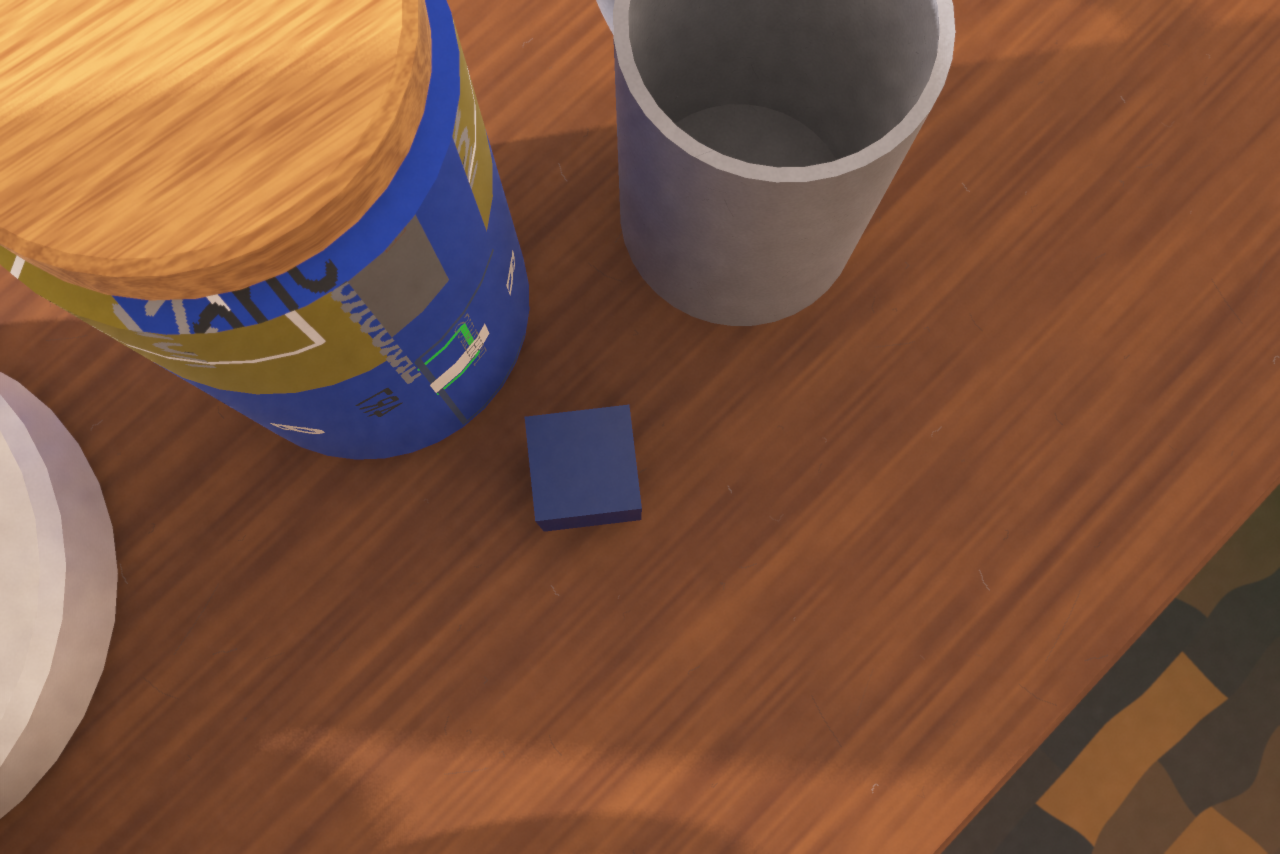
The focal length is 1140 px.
range to the cube at (583,468) = 27.7 cm
camera depth of the point at (790,433) = 30.5 cm
depth order the point at (253,379) vs the point at (244,419) - farther = the point at (244,419)
the point at (1035,731) distance from lens = 29.0 cm
the point at (258,300) or the point at (27,625) in front = the point at (258,300)
estimated depth of the point at (1173,365) = 30.8 cm
the point at (253,379) → the cube at (583,468) length = 9.1 cm
